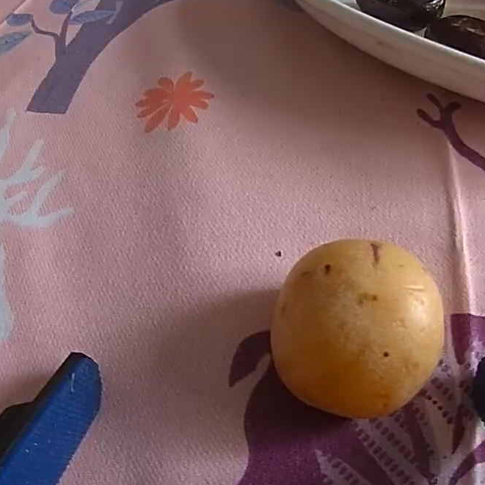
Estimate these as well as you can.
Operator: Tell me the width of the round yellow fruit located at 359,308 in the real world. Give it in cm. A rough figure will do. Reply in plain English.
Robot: I'd say 4 centimeters.
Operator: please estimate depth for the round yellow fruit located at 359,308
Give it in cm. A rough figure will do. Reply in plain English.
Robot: Close to 9 centimeters.
